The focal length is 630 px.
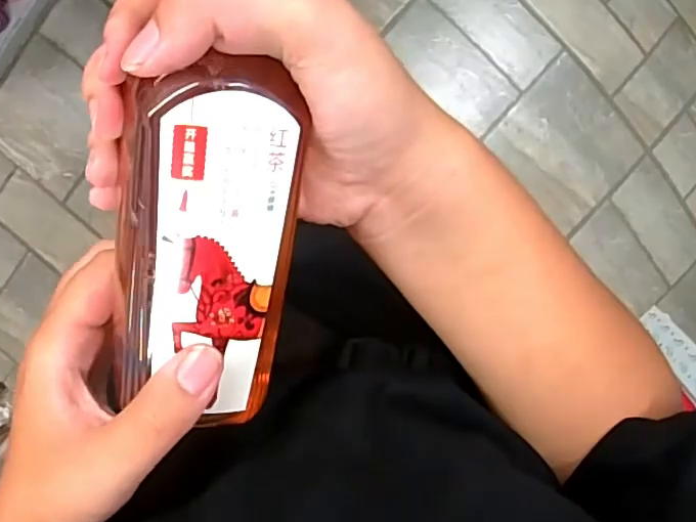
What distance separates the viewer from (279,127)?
0.632ft

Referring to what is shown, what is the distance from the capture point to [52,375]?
0.224 m

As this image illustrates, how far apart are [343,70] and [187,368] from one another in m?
0.111

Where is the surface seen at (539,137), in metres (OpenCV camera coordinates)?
(0.435, -0.273, 1.335)

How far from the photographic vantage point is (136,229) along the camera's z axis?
0.194m

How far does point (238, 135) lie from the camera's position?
187 mm

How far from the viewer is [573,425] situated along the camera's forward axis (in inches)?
11.15

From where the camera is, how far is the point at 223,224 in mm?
197

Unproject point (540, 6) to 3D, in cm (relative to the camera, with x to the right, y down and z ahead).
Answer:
(45.3, -54.7, 125.9)

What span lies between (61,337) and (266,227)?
0.322ft

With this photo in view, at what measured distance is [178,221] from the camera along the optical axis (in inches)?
7.53

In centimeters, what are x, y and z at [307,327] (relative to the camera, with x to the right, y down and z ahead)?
(-2.2, 3.6, 33.8)

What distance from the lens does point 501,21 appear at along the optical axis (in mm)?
1261

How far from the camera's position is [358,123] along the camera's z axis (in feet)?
0.639
